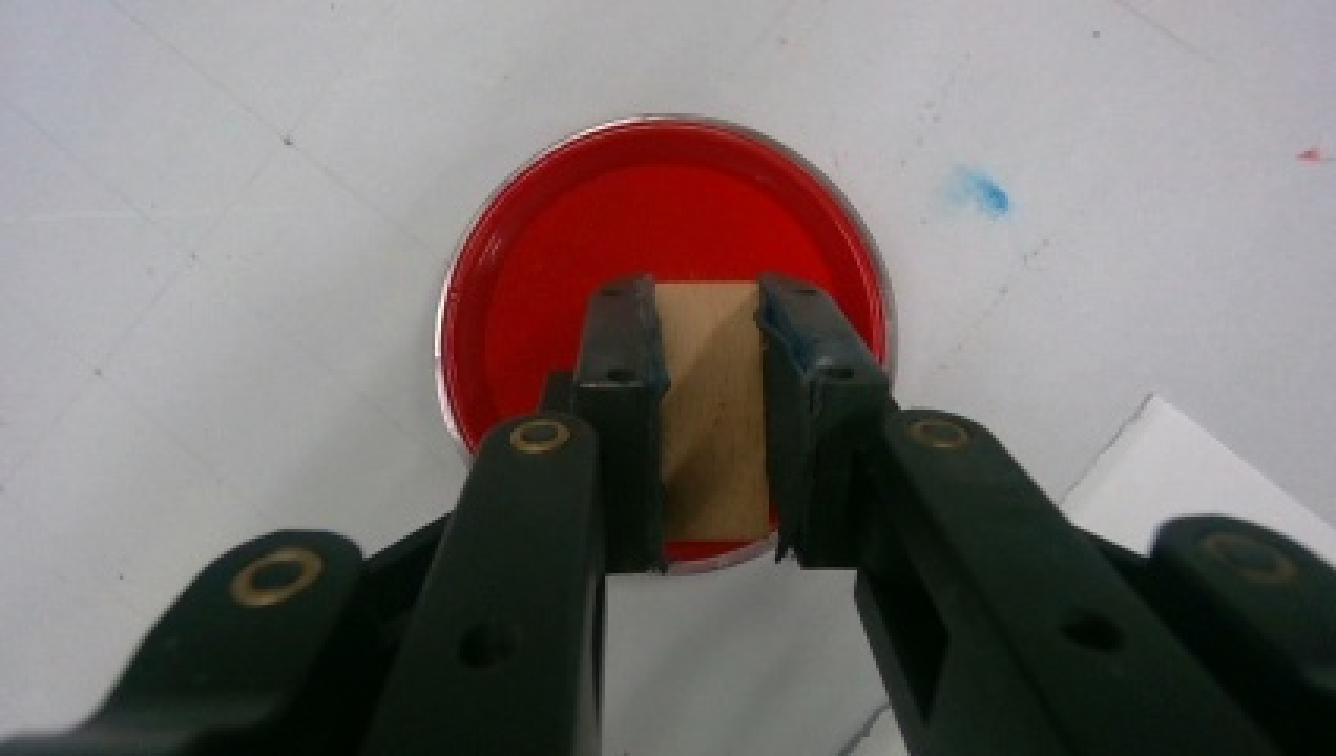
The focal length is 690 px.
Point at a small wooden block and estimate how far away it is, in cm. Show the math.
Pixel: (713, 404)
Endpoints: (708, 285), (721, 565)
Size in the image = √((721 − 708)² + (565 − 285)²) = 280 px
Real size ≈ 4.3 cm
Distance from the camera = focal length × real size ÷ size in the image = 690 × 4.3 ÷ 280 = 10.6 cm
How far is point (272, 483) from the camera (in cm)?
13.4
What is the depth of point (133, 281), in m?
0.139
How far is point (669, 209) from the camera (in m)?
0.121
